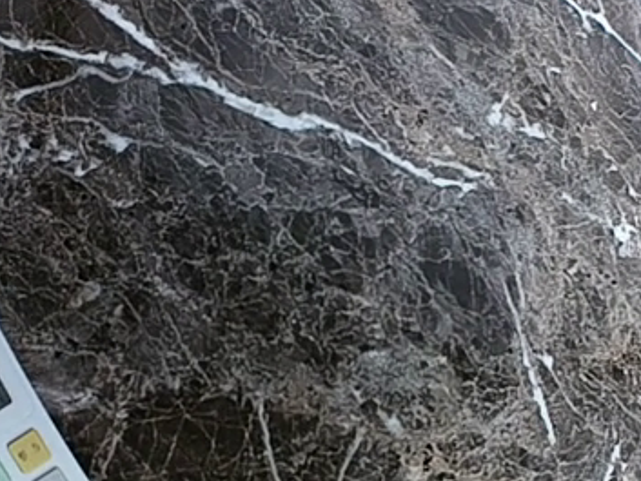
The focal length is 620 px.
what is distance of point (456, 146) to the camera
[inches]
11.4
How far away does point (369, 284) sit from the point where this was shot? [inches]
9.8
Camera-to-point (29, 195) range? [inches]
7.5
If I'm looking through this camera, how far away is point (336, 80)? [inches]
10.4
